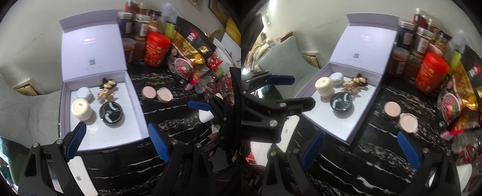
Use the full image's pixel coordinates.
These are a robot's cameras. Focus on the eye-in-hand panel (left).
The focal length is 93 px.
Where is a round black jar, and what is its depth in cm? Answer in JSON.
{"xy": [112, 113], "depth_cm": 25.6}
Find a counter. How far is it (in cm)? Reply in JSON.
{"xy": [128, 163], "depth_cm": 21.5}
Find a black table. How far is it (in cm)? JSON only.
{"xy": [173, 120], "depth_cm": 28.2}
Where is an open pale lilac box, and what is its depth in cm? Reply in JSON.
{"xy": [136, 105], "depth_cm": 26.6}
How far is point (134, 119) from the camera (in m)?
0.28
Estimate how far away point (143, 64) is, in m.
0.42
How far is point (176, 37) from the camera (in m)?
0.30
